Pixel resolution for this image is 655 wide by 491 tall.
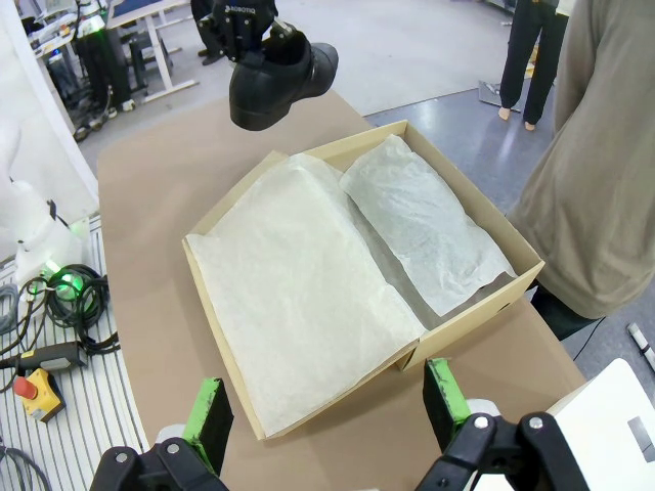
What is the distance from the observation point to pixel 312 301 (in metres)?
0.414

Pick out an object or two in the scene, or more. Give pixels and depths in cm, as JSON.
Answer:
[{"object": "red emergency-stop button", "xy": [40, 394], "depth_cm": 50.8}]

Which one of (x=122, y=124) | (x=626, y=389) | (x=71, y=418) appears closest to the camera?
(x=626, y=389)

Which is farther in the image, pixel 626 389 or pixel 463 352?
pixel 463 352

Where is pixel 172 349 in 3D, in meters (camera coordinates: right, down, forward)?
(-0.224, 0.138, 0.519)

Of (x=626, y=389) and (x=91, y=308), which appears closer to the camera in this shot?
(x=626, y=389)

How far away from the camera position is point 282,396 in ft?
1.337

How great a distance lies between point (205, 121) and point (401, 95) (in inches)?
63.44

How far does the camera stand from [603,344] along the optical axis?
3.665 ft

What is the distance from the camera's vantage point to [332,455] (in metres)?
0.407

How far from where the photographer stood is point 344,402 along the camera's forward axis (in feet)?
1.447

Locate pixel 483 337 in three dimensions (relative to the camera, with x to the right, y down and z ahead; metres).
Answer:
(0.212, 0.105, 0.452)

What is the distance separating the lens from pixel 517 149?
171.9cm

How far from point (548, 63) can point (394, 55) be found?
119.4 centimetres

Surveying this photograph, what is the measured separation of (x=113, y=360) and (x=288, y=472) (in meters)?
0.403

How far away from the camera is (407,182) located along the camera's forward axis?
0.490 meters

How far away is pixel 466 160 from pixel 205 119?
1345 millimetres

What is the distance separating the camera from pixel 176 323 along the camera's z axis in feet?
1.777
